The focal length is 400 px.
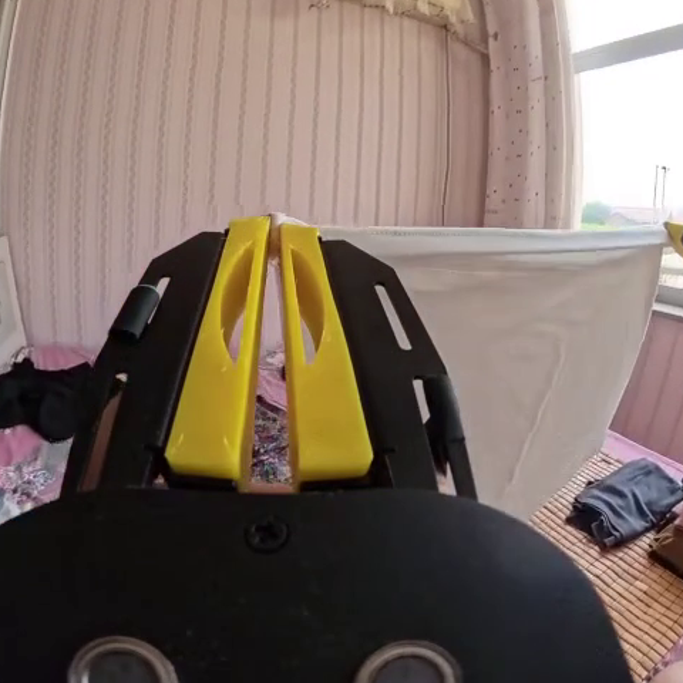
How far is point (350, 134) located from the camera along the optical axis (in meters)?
1.866

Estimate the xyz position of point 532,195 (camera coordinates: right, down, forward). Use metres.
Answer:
(1.054, -0.710, 1.939)

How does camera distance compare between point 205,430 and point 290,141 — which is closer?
point 205,430

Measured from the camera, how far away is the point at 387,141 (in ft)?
6.451

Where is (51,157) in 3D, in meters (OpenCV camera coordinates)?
(-1.266, -0.731, 1.302)

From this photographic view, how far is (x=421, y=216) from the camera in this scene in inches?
85.79

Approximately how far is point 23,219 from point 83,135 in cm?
47.3

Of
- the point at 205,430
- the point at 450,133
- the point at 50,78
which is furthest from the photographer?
the point at 450,133

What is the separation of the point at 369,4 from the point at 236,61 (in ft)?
2.930

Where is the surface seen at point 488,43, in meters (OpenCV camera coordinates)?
(1.055, -1.830, 2.028)

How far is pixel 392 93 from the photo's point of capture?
1899mm

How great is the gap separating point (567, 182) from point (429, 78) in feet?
3.259

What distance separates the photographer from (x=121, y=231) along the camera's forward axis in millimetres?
1542

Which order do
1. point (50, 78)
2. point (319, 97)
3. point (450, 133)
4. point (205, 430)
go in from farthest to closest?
point (450, 133) → point (319, 97) → point (50, 78) → point (205, 430)

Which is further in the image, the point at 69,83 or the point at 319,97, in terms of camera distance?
the point at 319,97

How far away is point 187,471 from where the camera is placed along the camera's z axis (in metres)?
0.066

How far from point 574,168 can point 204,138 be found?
74.78 inches

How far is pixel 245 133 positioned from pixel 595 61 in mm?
2026

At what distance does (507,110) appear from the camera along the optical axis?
2042 mm

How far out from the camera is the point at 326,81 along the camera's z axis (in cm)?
173.0

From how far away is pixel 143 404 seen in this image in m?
0.070

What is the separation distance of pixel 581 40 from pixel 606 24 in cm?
20.3

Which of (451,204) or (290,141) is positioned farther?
(451,204)
